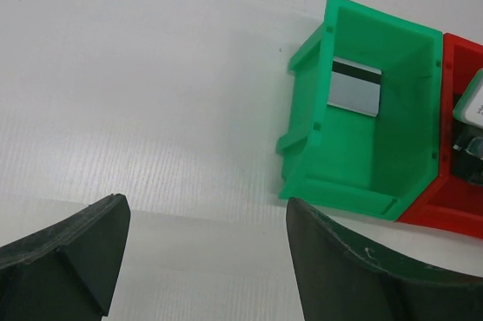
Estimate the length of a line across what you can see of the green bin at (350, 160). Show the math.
Real size ≈ 18.4 cm
Edge pixels: (349, 210), (379, 11)
Size in pixels = √((379 - 349)² + (210 - 11)²) = 201 px
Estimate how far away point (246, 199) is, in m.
0.33
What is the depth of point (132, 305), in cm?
29.4
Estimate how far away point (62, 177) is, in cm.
30.1
